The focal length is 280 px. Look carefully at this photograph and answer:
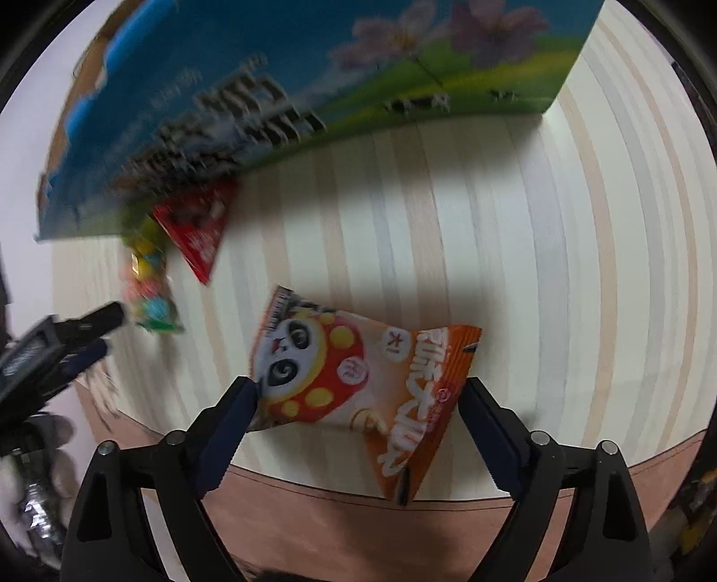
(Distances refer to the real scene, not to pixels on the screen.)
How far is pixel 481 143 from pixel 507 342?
0.103m

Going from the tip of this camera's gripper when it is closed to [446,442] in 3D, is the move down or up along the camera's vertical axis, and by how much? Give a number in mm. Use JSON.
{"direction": "down", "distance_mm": 46}

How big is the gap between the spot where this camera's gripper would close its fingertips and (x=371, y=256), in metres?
0.062

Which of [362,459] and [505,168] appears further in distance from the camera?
[362,459]

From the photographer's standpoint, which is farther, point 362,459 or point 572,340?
point 362,459

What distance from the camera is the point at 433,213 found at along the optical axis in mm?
128

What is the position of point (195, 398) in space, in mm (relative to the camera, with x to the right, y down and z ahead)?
(-147, 86, 208)

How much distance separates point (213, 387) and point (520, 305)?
0.224 meters

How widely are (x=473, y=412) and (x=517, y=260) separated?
74mm

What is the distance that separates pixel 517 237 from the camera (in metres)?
0.116

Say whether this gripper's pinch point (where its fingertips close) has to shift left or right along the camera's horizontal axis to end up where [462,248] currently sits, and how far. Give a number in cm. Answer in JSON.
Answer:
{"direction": "right", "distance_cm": 5.0}

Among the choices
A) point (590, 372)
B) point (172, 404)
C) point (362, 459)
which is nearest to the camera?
point (590, 372)

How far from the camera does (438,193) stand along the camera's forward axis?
125 mm

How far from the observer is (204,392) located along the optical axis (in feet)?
0.663

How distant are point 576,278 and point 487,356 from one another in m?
0.064

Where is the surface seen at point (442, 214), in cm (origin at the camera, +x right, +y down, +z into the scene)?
(4.2, -4.4, 12.6)

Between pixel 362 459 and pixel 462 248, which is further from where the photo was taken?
pixel 362 459

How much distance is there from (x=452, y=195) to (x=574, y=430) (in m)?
0.157

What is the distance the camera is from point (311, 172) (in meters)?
0.143

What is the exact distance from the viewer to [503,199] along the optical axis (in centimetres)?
11.5

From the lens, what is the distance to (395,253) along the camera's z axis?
5.36 inches

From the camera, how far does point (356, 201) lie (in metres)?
0.138

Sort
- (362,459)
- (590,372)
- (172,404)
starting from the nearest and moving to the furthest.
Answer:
(590,372) → (362,459) → (172,404)

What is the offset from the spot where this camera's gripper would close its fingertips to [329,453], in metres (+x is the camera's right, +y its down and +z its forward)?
(-0.021, 0.067, 0.041)

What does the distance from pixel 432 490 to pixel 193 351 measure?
21.1 centimetres

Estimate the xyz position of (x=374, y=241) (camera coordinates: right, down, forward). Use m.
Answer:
(0.009, -0.032, 0.138)

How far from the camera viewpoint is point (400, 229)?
13.4cm
